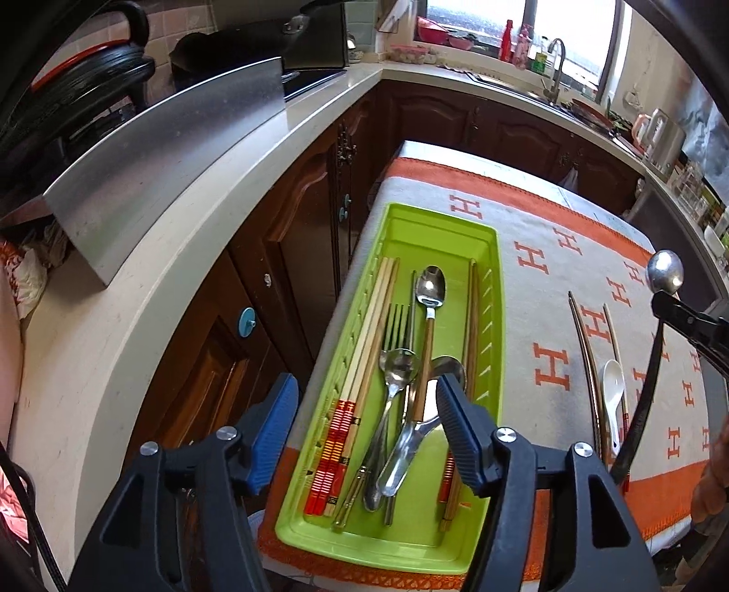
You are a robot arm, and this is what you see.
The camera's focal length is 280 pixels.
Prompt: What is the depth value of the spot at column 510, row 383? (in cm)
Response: 21.7 cm

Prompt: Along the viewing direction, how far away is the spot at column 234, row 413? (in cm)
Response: 31.6 cm

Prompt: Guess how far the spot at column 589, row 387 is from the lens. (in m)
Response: 0.210 m

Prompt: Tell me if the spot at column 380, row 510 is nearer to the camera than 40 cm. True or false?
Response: true

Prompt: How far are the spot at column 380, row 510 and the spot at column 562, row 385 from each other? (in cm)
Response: 20.1 cm

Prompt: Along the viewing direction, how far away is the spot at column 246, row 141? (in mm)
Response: 258 mm

